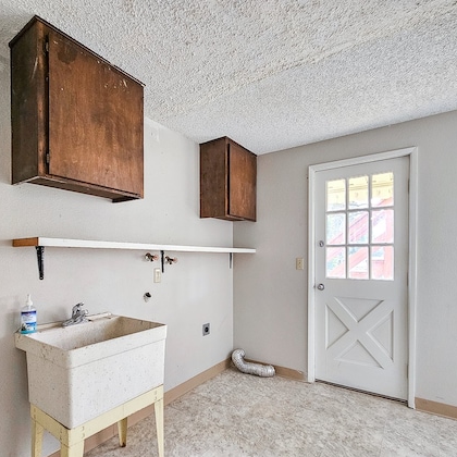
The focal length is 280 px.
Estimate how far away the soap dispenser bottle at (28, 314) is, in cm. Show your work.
Opposite edges: (29, 294), (28, 334)
Physical size ≈ 20.1 cm
Apparent size = √((29 - 28)² + (334 - 294)²) = 40 px
Depth = focal length × physical size / apparent size = 280 × 20.1 / 40 = 140.7 cm
